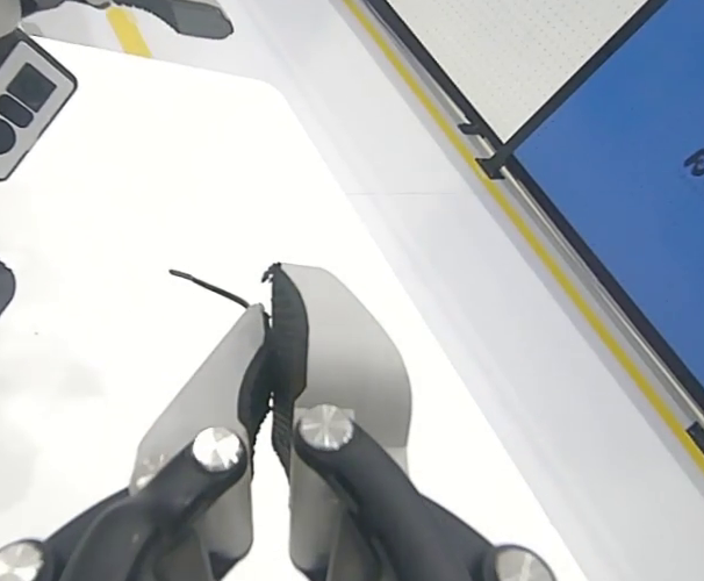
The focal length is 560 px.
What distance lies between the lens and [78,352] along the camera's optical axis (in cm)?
34.2

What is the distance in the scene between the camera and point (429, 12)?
8.893 ft

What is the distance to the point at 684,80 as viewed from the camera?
209.8 centimetres

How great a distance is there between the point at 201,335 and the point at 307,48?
2.158 m

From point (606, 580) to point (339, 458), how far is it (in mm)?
1727

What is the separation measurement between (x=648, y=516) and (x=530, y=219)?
4.099 feet

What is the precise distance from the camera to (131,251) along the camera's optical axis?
1.365 feet

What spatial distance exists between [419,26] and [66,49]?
8.390 feet

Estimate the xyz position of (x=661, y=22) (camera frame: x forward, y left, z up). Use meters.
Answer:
(2.118, -1.108, 0.965)

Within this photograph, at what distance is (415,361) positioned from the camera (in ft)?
1.778

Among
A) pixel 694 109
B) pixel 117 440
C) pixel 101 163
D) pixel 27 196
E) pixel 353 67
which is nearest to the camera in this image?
pixel 117 440

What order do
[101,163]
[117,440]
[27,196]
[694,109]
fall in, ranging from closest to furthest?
[117,440] → [27,196] → [101,163] → [694,109]

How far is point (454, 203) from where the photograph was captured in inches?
85.96

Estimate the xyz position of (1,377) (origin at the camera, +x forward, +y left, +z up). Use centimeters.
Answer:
(30.2, 22.2, -5.5)

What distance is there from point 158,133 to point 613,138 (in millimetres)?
2182

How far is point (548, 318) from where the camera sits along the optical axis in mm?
2058

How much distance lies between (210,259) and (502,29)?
2.450 metres

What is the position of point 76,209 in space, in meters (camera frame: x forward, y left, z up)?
(0.408, 0.227, 0.067)

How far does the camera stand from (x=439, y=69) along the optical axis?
2.726 m

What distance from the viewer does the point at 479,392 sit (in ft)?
5.334

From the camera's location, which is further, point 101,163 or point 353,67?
point 353,67

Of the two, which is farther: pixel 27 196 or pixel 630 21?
pixel 630 21
